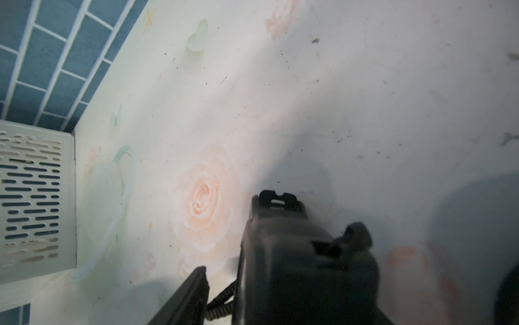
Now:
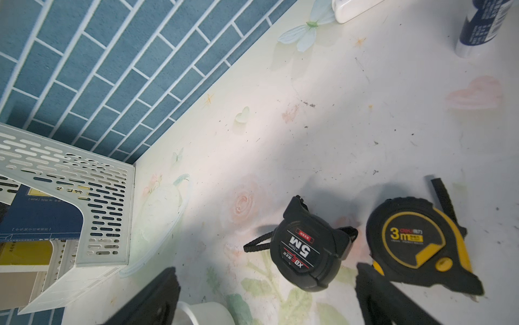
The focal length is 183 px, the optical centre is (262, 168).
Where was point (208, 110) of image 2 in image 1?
[150, 38]
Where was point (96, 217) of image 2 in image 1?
[14, 212]
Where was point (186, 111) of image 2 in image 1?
[123, 45]
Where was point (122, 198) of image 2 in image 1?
[56, 181]
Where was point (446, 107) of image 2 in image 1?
out of view
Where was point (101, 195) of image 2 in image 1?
[18, 180]
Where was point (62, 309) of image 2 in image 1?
[28, 306]
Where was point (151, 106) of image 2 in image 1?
[66, 40]
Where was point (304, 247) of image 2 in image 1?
out of view
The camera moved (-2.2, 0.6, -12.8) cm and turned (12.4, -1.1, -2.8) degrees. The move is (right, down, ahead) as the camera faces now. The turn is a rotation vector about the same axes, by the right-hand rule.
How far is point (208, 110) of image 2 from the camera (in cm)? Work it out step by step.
Match in image 1: (150, 38)
Lens distortion: small, but non-square pixels can throw off triangulation
Depth ≈ 42.1 cm
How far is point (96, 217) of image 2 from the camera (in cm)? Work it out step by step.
Match in image 1: (14, 212)
Lens distortion: small
Without the rotation = (14, 212) rotated by (-12.4, 1.1, 2.8) degrees = (4, 242)
Disparity in x = 4 − 96 = -92 px
Pixels from centre = 4 − 262 = -258 px
Depth = (focal length × move right − pixels from centre × move ahead) / disparity = (183 × (-2.2) − (-258) × (-12.8)) / (-92) = (-402.6 − 3302.4) / (-92) = -3705 / (-92) = 40.3 cm
